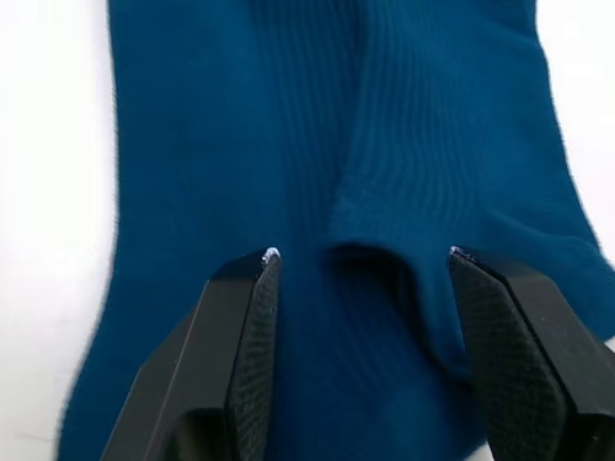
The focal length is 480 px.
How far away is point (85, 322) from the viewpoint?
10.4 centimetres

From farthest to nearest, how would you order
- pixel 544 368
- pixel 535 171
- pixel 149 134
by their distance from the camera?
pixel 535 171 → pixel 149 134 → pixel 544 368

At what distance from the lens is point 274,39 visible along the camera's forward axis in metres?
0.131

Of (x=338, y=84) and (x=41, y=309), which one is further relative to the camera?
(x=338, y=84)

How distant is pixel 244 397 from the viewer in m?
0.066

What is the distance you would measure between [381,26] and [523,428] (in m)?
0.107

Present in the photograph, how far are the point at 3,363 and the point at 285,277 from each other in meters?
0.059

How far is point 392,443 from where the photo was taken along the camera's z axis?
0.091 meters

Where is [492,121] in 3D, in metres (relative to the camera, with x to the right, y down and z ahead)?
(0.056, -0.033, 0.143)

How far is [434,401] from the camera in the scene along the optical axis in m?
0.097

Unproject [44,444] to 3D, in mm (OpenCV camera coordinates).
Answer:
(-50, 41, 94)

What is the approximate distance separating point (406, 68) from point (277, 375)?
0.087 metres

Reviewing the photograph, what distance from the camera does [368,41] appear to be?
0.129 metres

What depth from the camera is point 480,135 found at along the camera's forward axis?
0.450 feet

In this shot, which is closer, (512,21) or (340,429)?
(340,429)

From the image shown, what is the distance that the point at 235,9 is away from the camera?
13.0 centimetres

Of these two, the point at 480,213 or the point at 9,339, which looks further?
the point at 480,213

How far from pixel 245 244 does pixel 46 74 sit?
72 millimetres

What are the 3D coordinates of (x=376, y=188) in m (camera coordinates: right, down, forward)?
(0.016, -0.010, 0.110)

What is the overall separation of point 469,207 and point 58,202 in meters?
0.100

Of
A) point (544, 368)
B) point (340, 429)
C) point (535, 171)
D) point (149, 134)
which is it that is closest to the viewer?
point (544, 368)

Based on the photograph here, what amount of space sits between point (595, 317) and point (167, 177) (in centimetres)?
11.0

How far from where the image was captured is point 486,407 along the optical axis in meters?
0.080
